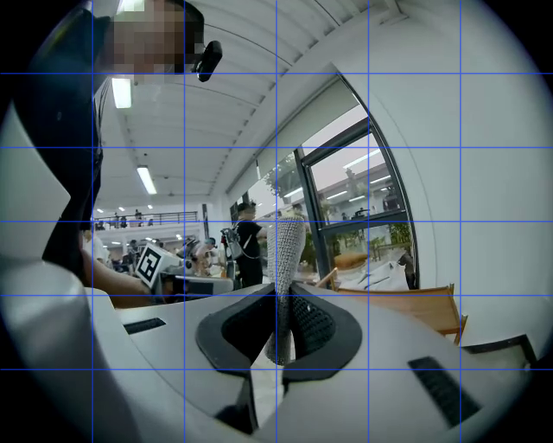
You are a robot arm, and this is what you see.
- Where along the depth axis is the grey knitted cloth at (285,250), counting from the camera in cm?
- 10.3cm
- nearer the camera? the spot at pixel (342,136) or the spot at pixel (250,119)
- the spot at pixel (342,136)
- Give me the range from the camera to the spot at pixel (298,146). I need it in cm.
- 143.4cm
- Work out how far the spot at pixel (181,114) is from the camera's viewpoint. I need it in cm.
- 125.7cm
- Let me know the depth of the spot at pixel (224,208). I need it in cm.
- 346.6cm
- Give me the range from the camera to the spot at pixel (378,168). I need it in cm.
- 89.9cm
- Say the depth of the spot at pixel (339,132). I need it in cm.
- 109.9cm
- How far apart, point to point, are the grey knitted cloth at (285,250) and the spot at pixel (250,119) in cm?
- 235.9cm
